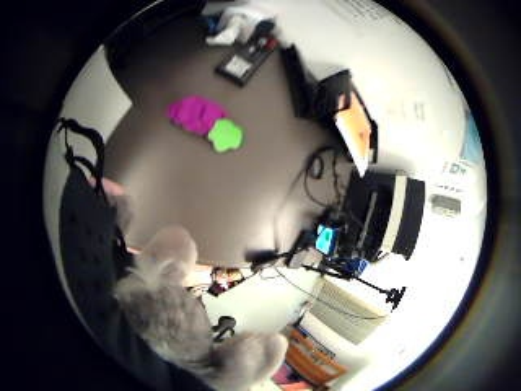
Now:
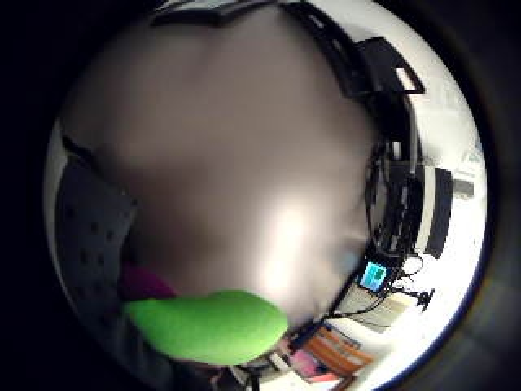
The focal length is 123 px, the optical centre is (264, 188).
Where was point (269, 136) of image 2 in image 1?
[253, 130]
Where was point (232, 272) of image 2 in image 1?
[232, 170]
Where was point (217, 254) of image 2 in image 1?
[230, 161]
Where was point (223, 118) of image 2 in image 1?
[240, 123]
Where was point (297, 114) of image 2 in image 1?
[264, 124]
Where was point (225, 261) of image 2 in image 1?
[232, 164]
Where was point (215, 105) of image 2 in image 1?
[239, 118]
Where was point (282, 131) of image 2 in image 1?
[257, 129]
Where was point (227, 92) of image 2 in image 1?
[242, 115]
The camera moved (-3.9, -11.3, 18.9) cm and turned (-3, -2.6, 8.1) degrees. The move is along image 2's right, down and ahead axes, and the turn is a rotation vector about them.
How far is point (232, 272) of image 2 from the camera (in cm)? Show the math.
Match in image 1: (232, 170)
Lens distortion: too large to triangulate
Estimated depth ≈ 8.5 cm
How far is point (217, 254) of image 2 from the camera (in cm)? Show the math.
Match in image 1: (230, 161)
Lens distortion: too large to triangulate
Estimated depth ≈ 7.9 cm
